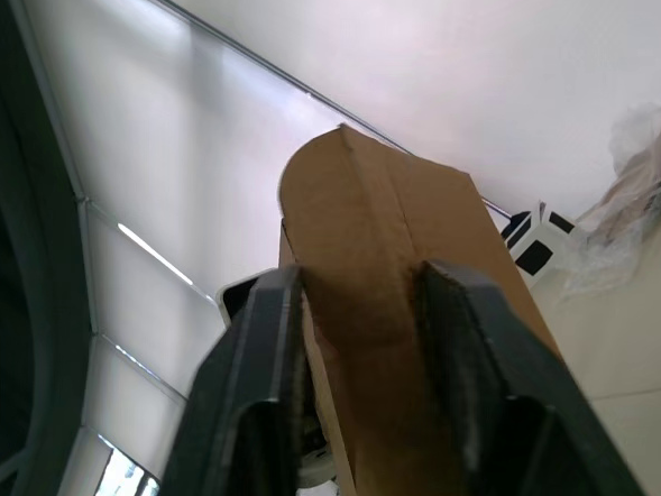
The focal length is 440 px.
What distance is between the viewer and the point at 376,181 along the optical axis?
0.106m

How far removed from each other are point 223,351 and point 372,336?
3.4 centimetres

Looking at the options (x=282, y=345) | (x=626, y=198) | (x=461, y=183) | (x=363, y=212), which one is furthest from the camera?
(x=626, y=198)

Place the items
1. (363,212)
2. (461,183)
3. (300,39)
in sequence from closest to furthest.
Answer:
(363,212)
(461,183)
(300,39)

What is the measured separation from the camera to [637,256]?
44.3cm

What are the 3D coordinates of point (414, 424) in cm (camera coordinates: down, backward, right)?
(3.5, -8.6, 1.7)

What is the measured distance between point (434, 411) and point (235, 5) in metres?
1.002

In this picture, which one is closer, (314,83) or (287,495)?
(287,495)

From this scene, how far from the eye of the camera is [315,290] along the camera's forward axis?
0.100m

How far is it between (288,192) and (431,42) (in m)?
0.751

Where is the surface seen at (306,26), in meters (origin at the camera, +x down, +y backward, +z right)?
(-0.435, -0.851, -0.046)

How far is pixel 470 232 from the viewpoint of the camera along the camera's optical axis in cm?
12.4

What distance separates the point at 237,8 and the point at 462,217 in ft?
3.111

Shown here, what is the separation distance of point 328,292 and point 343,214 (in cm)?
1.8

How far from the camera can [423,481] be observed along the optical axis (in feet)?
0.276

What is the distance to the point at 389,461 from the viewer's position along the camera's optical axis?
0.088 m

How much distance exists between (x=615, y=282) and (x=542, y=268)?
226 millimetres

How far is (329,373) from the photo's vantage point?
0.321 feet

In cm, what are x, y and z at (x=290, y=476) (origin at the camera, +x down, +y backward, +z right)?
(3.6, -6.8, -0.6)

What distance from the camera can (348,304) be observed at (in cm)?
9.5

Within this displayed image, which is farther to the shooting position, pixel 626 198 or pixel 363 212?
pixel 626 198

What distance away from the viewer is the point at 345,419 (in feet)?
0.310

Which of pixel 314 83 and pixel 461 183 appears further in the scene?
pixel 314 83
